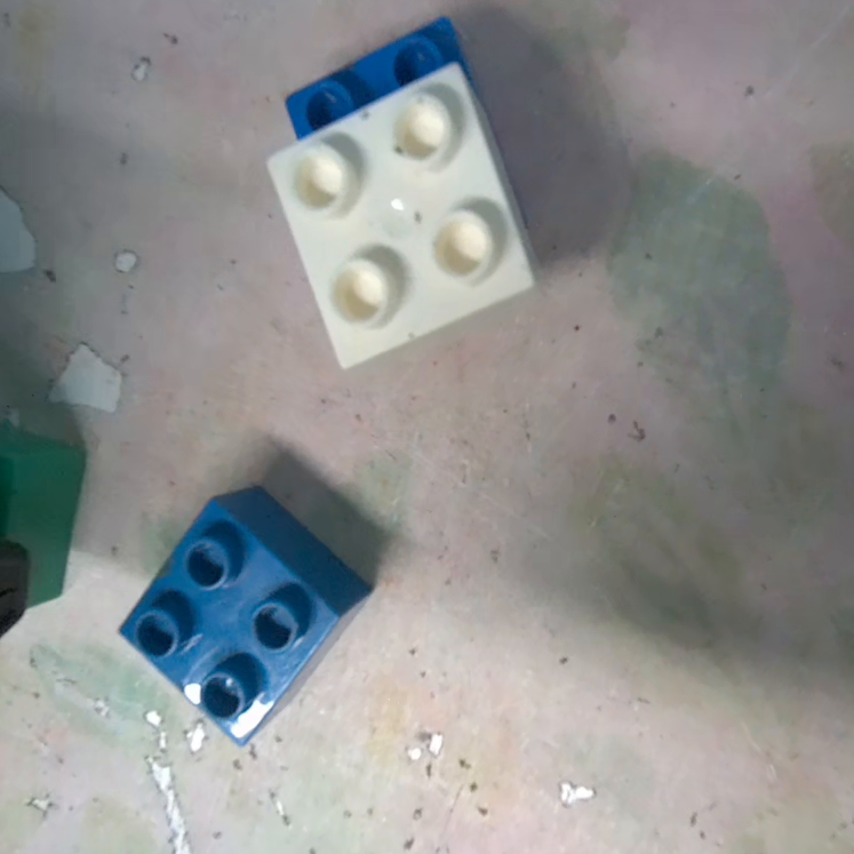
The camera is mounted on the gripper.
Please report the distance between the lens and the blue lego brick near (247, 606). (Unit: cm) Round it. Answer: Its depth is about 14 cm.
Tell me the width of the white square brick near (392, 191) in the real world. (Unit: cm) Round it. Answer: Looks like 3 cm.
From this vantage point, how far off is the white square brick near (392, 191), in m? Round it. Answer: The white square brick near (392, 191) sits about 0.11 m away.
